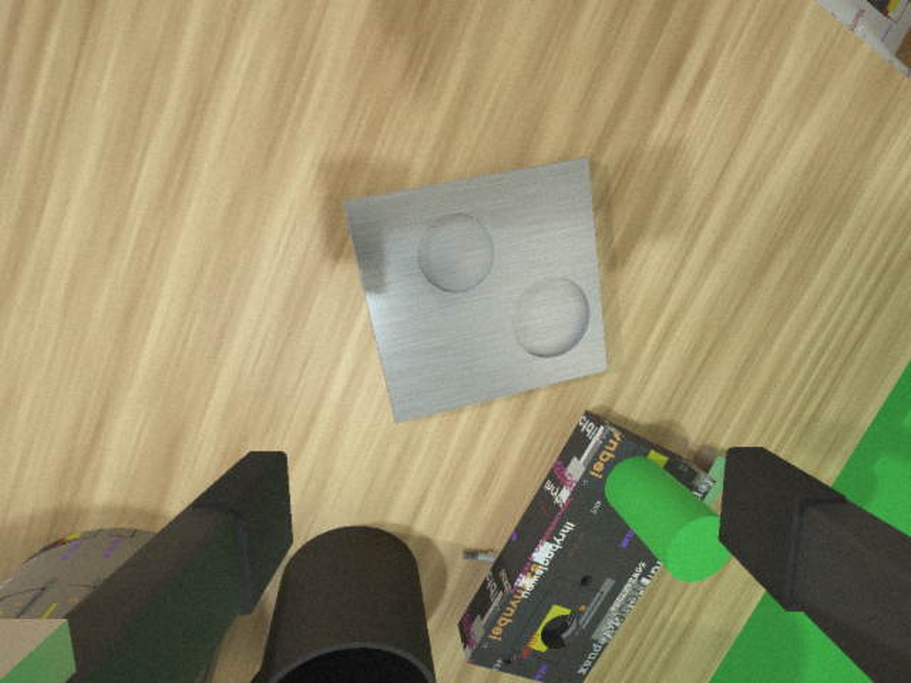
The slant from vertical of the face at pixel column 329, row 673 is 0 deg.
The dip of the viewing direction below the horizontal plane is 72 deg.
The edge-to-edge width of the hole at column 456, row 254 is 4 cm.
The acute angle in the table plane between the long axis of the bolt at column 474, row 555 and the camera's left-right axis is 14 deg.
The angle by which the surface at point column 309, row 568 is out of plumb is 0 deg.
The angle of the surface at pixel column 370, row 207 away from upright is 90 deg.
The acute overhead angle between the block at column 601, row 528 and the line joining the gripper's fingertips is 61 deg.
